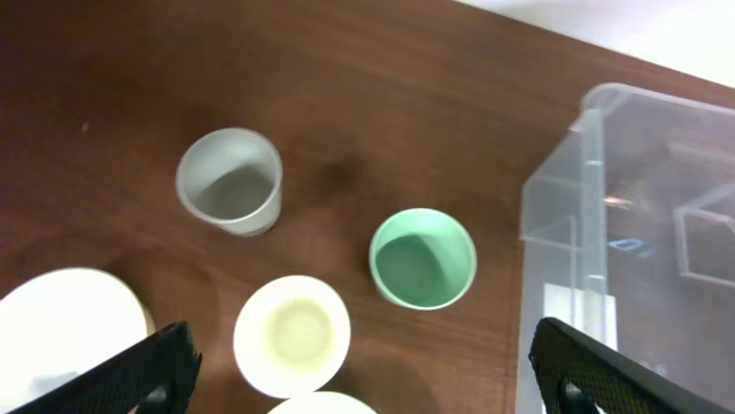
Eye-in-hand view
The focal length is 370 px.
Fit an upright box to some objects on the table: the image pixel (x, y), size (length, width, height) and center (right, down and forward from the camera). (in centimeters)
- white cup: [292, 336]; [7.7, 7.4, 9.1]; [-5.3, 9.9, 28.7] cm
- white cup: [230, 178]; [8.0, 7.6, 8.7]; [-10.7, -1.2, 32.5] cm
- green cup: [422, 259]; [7.9, 6.5, 8.1]; [4.1, 4.7, 32.0] cm

